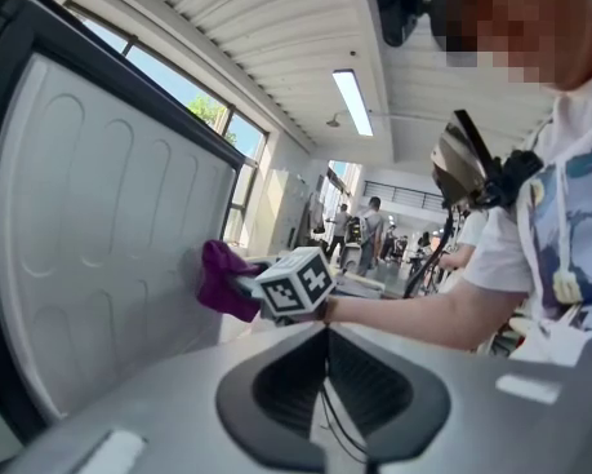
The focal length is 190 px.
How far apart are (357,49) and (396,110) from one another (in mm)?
951

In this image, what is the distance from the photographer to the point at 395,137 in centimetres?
251.1

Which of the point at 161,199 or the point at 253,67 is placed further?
the point at 253,67

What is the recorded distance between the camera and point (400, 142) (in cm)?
260.1

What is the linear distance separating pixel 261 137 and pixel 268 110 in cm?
56.8

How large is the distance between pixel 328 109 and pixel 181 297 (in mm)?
2899

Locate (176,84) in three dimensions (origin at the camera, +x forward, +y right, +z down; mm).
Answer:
(1774, -1466, -1760)

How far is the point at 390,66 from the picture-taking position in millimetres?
1287

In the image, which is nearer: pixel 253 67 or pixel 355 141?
pixel 253 67

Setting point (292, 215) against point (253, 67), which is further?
point (292, 215)

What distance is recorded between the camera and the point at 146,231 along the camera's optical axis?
0.709 ft

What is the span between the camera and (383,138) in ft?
8.278

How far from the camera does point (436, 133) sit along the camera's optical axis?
6.515ft

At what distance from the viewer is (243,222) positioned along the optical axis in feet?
10.695

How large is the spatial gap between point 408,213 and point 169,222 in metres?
3.777

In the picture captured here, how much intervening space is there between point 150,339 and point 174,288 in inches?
3.44

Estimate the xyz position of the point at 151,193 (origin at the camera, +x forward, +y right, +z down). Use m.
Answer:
(0.208, -0.175, -0.051)

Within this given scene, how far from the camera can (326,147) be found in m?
3.528

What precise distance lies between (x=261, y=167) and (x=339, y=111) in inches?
59.46

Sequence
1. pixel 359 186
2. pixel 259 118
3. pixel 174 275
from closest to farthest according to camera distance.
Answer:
pixel 174 275 < pixel 259 118 < pixel 359 186

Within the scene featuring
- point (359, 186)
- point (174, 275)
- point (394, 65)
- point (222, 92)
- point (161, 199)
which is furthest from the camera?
point (359, 186)

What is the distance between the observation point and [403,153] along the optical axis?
288.3 centimetres

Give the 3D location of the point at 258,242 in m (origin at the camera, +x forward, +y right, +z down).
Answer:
(3.018, -0.579, 0.080)
